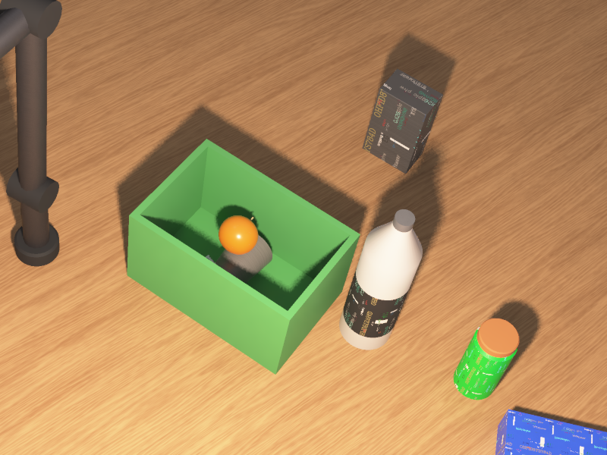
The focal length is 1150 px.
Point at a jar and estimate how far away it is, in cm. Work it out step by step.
Position in the image: (486, 359)
Edge pixels: (467, 348), (505, 369)
Size in the image = √((505 - 467)² + (369 - 348)²) = 43 px
Physical size ≈ 6.6 cm
Depth = focal length · physical size / size in the image = 1150 · 6.6 / 43 = 176.5 cm
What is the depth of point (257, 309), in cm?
173.5
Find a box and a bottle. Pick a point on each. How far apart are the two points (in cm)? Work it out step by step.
Box: pixel (401, 120), depth ≈ 203.0 cm
Bottle: pixel (381, 282), depth ≈ 173.0 cm
Offset in the image plane ≈ 27.6 cm
Depth offset = 203.0 - 173.0 = 30.0 cm
Distance = √(offset in the image plane² + depth offset²) = √(27.6² + 30.0²) = 40.8 cm
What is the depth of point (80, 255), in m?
1.92
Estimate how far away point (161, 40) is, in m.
2.23
